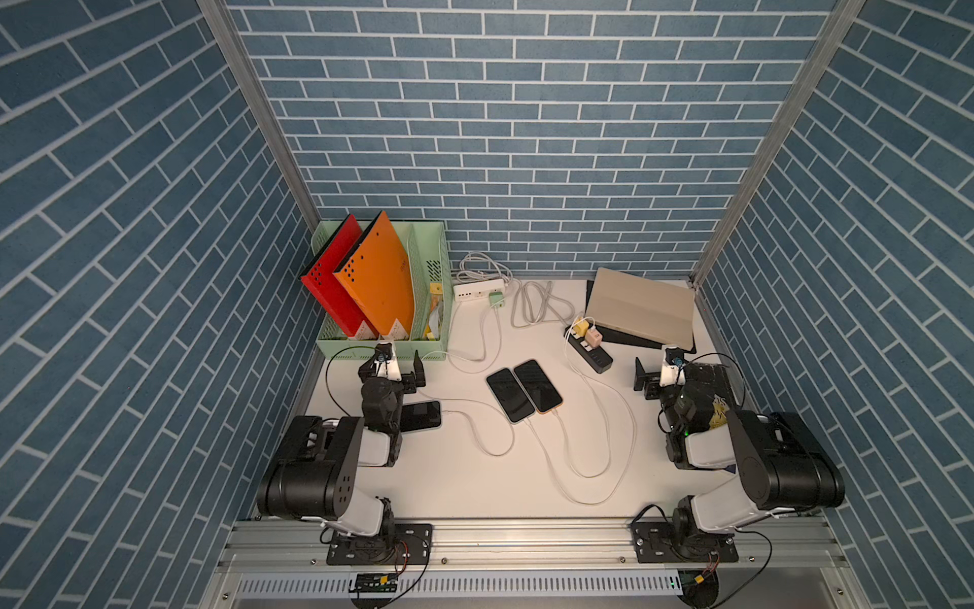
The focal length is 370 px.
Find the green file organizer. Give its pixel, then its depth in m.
(323, 233), 1.002 m
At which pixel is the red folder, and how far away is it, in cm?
(321, 277), 84.0 cm
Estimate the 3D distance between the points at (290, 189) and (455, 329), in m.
0.574
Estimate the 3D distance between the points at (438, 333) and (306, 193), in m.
0.519
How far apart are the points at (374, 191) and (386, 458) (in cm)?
70.0
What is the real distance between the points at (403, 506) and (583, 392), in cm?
50.3
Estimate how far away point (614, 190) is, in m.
1.022
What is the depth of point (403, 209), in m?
1.069
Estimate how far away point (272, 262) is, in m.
0.906
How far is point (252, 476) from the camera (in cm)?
83.5
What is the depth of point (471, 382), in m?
0.990
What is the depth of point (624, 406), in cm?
95.1
